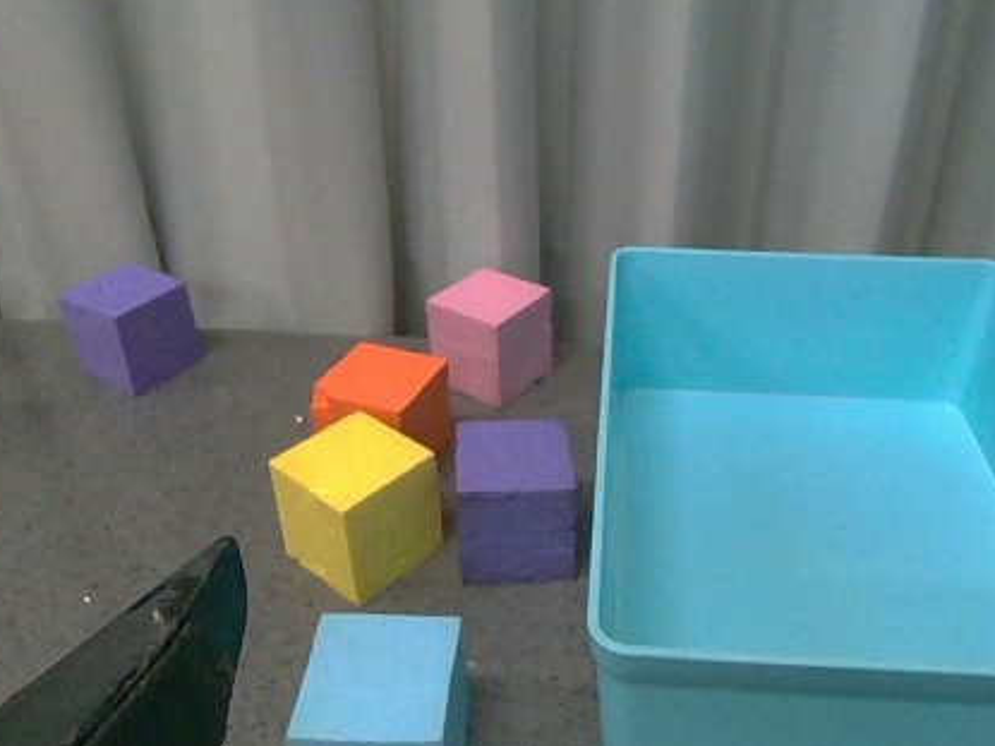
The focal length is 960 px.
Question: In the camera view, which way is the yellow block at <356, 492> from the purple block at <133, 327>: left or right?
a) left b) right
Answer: b

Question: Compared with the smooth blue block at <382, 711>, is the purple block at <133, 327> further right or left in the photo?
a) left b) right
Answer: a

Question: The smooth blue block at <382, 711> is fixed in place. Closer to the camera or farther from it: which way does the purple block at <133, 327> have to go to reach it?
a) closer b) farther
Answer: a

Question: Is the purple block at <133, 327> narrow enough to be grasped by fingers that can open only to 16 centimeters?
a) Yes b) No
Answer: a

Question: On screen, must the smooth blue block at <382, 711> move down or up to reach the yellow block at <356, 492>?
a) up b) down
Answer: a

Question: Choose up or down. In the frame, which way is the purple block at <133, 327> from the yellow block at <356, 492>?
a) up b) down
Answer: a

